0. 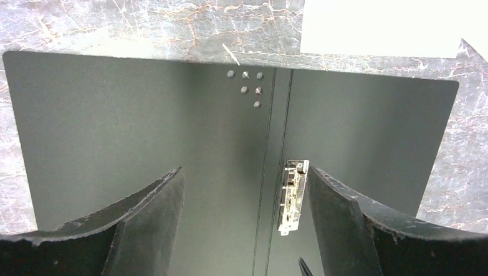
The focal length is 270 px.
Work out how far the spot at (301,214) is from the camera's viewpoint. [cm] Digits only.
35
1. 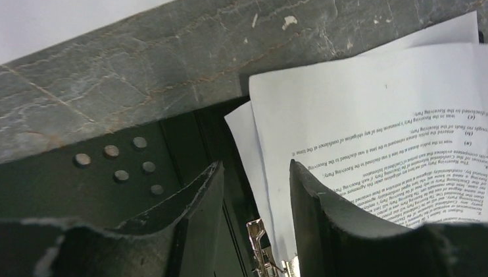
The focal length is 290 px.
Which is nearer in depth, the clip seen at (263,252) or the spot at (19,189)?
spot at (19,189)
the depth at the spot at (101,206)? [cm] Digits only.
16
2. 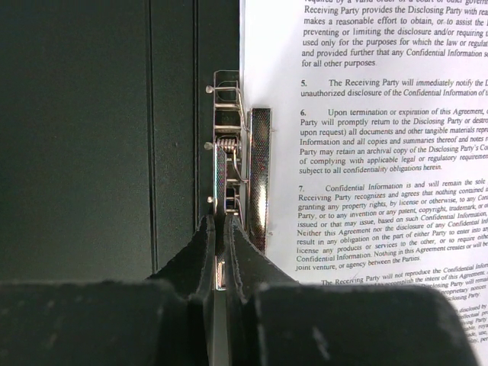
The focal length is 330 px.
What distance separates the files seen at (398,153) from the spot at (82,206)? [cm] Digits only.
20
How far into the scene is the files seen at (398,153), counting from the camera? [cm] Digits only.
17
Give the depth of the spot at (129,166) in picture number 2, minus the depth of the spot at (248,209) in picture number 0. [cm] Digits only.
-11
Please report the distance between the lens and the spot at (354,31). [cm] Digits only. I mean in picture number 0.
28
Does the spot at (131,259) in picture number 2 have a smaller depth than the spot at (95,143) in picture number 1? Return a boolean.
false
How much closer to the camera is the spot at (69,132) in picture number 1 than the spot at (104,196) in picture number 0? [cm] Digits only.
13
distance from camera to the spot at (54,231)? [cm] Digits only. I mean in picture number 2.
22
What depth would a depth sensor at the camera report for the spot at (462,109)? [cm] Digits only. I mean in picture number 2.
17
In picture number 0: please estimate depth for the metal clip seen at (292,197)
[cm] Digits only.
34
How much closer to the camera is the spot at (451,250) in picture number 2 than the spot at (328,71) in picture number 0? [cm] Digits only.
11
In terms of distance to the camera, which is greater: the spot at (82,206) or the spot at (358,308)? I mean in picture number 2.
spot at (82,206)
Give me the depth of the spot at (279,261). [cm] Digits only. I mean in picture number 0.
37
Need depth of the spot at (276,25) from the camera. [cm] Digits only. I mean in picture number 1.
17
